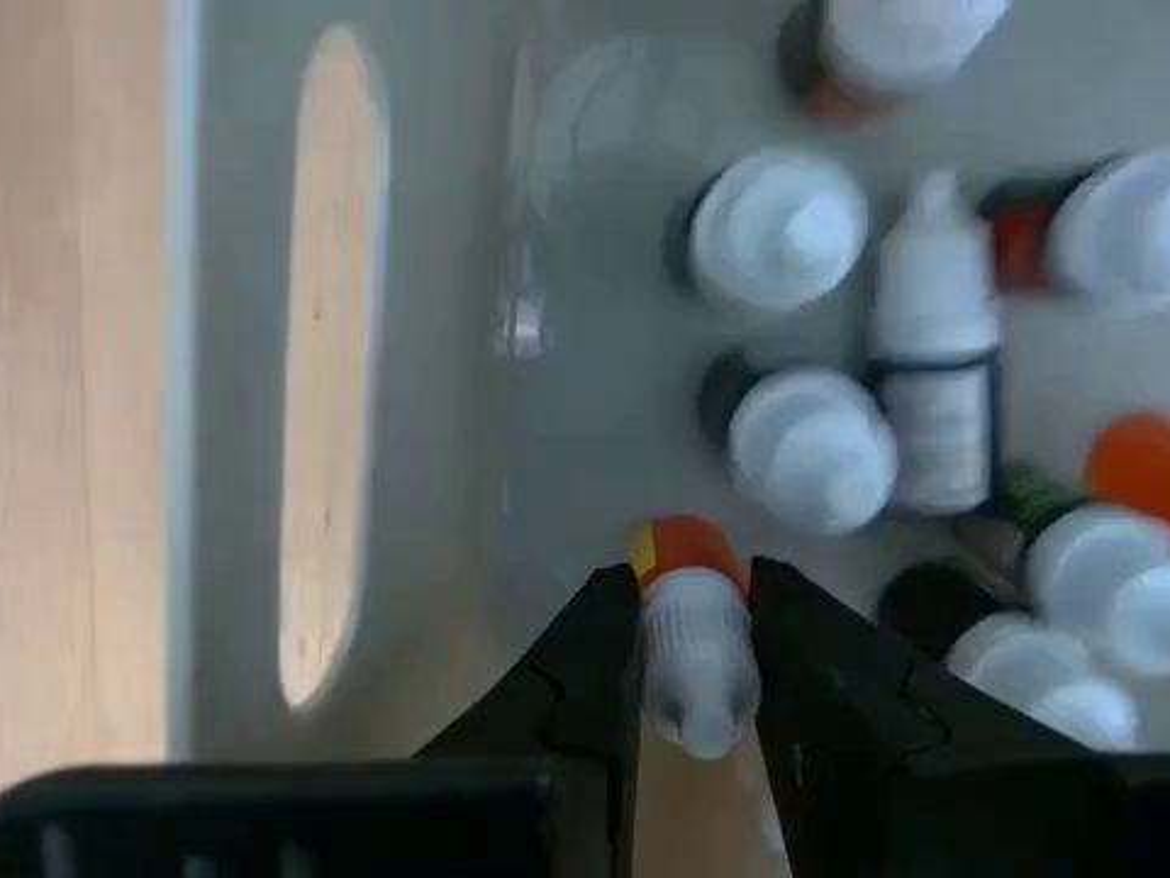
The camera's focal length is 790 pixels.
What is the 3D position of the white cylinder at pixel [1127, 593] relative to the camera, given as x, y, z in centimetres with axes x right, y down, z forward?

(6.3, 1.8, 9.5)

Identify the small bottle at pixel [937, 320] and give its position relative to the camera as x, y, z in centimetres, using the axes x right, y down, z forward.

(4.7, -1.8, 11.2)

